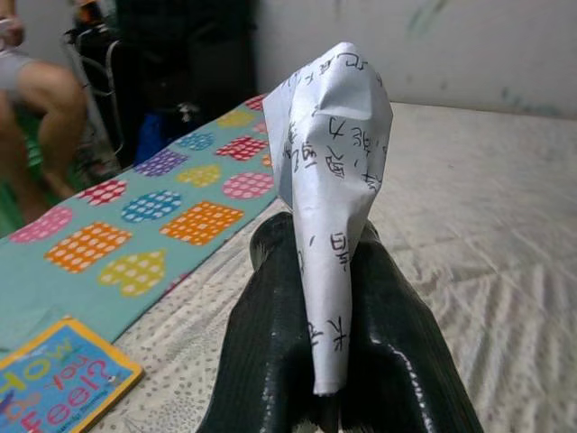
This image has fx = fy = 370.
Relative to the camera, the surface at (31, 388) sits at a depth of 48 cm.
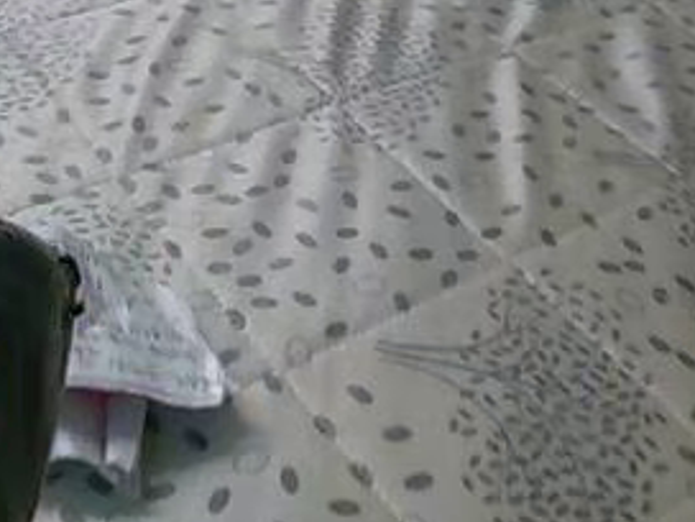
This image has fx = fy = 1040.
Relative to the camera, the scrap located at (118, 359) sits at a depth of 28 cm.
